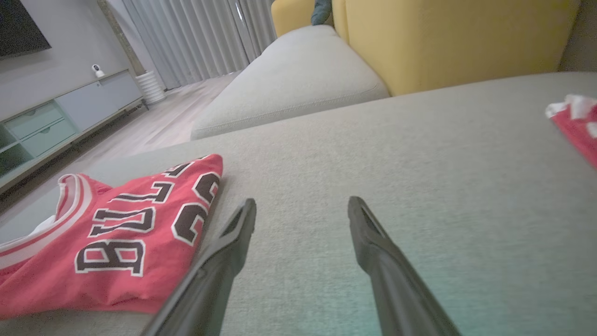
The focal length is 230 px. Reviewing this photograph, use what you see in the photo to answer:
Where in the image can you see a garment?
[576, 123]

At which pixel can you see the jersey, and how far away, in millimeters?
(117, 228), 180 millimeters

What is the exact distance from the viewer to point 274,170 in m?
0.253

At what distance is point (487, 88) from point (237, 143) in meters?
0.367

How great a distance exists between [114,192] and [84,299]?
0.331ft

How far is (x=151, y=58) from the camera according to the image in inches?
135.13

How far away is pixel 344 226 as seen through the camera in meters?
0.174

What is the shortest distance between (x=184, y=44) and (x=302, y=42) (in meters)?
2.929

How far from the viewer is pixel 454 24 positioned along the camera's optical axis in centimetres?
39.2

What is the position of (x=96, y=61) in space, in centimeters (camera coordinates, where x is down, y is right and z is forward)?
(-143.1, -232.0, 252.5)

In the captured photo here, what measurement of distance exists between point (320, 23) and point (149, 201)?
7.672 ft

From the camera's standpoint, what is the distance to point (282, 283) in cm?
15.3

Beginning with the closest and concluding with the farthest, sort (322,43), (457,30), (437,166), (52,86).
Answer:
(437,166) → (457,30) → (322,43) → (52,86)

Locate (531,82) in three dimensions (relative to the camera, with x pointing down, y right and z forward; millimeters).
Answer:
(-145, 323, 303)

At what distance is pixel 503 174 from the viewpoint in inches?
6.93

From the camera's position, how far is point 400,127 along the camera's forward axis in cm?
26.5

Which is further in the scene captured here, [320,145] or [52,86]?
[52,86]

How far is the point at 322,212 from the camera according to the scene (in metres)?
0.189

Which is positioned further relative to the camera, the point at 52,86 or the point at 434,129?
the point at 52,86
